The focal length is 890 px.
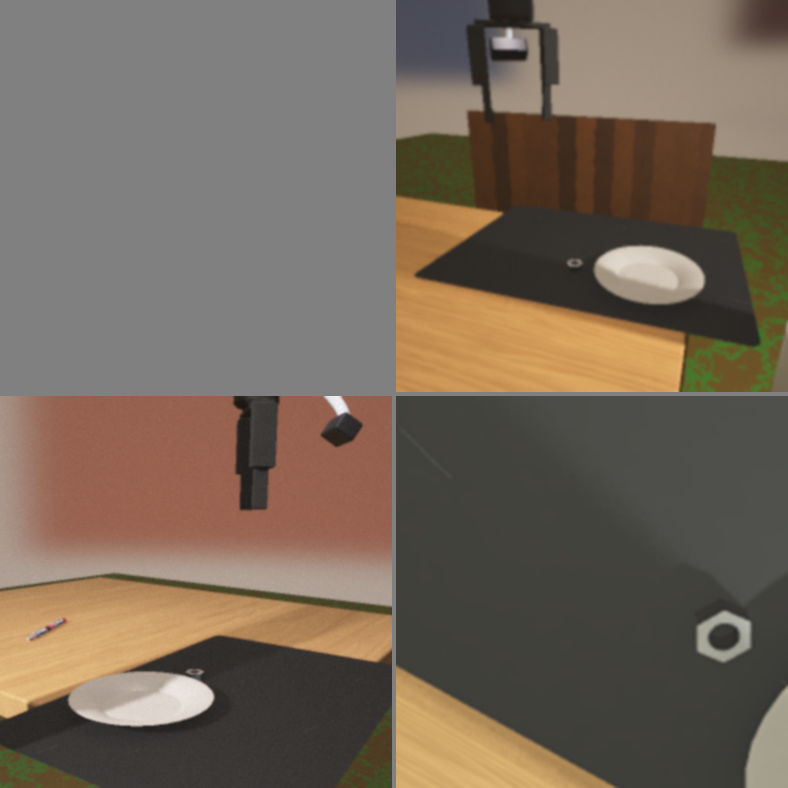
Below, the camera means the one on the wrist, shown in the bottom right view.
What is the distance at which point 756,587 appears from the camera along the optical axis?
0.329 meters

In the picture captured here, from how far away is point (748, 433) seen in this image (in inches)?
11.84

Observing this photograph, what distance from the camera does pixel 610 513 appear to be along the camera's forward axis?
314mm

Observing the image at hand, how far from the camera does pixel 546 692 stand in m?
0.350

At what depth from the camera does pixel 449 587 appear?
12.86 inches

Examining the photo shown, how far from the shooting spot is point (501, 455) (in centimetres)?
30.3
